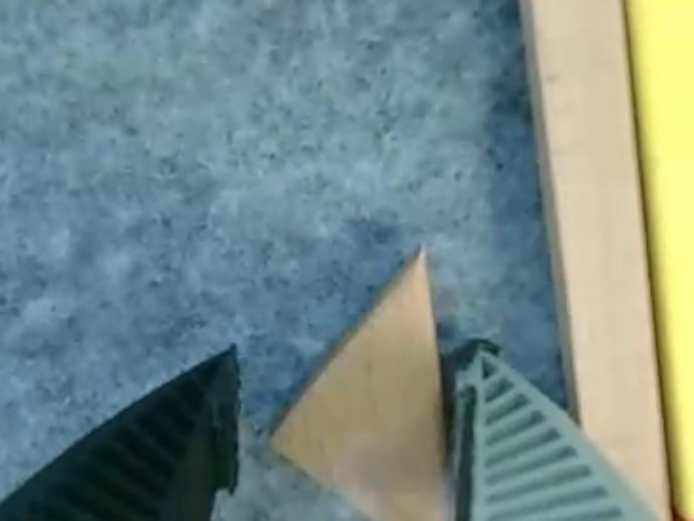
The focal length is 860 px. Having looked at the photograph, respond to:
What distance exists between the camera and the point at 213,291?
4.73 inches

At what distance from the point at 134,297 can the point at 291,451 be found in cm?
3.1

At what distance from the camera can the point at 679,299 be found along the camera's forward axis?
0.351 ft

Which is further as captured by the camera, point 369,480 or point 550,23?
point 369,480

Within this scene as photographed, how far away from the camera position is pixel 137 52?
0.112m

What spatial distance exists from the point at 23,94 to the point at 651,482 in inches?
3.83

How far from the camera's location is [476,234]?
0.382 ft

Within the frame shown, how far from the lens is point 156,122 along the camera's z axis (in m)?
0.114

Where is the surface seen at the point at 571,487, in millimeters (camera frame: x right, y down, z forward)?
(24, 25, 97)

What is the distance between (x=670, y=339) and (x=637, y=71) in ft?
0.107

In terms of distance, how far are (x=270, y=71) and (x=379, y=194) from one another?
0.071ft

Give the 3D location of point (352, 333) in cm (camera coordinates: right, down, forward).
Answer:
(0.1, 1.0, 11.8)

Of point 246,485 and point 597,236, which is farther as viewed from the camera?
point 246,485

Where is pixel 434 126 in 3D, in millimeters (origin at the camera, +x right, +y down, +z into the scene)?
(11, -17, 113)

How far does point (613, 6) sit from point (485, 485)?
0.180 ft

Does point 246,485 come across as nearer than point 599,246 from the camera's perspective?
No

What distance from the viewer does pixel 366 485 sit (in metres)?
0.122

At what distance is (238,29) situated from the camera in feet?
0.363

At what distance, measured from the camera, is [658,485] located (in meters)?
0.115

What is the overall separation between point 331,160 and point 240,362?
3.2 centimetres

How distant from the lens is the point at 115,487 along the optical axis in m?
0.098
